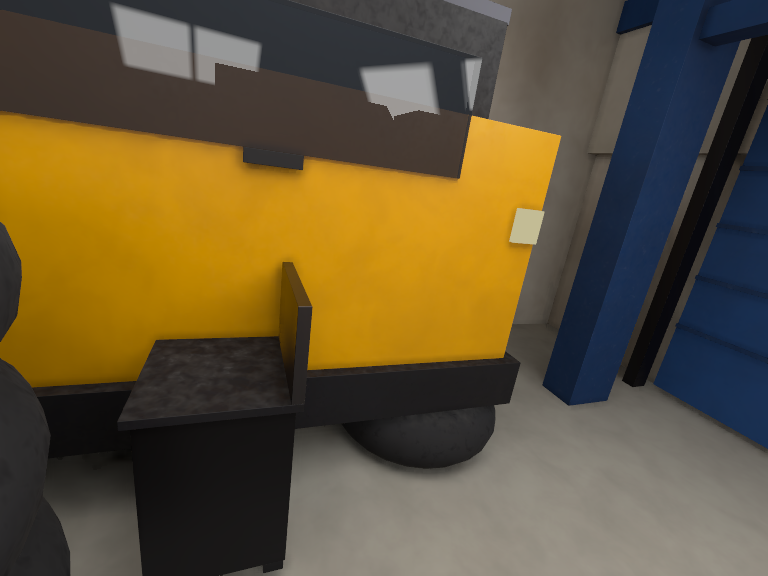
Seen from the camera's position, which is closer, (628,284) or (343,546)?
(343,546)

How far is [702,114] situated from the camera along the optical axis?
2.185 m

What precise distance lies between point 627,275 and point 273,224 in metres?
2.297

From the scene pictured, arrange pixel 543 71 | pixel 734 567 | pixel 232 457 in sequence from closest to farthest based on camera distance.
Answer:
pixel 232 457, pixel 734 567, pixel 543 71

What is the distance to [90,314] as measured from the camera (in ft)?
4.128

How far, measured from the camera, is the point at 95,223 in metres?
1.178

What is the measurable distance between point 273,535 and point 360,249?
108.9 centimetres

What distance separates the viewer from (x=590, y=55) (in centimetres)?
338.4

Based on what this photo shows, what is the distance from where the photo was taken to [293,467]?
1.798 metres

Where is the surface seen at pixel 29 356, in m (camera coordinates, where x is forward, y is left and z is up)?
(1.237, 1.201, -0.232)

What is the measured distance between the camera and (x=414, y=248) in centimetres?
159.9

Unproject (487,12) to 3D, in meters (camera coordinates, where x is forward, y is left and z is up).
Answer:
(1.474, -0.418, 1.112)

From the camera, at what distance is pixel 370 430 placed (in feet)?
6.009

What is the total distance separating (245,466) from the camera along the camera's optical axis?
1.142 meters

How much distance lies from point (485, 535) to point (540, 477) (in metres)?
0.547

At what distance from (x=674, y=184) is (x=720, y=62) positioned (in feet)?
2.242

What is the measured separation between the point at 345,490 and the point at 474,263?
1.227 meters

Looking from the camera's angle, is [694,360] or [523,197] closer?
[523,197]

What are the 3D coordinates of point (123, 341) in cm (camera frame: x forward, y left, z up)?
(132.2, 94.3, -19.4)

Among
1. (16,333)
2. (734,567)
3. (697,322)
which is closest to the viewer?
(16,333)

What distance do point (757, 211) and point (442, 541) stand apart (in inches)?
115.89

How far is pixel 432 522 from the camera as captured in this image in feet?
5.295

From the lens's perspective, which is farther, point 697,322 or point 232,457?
point 697,322
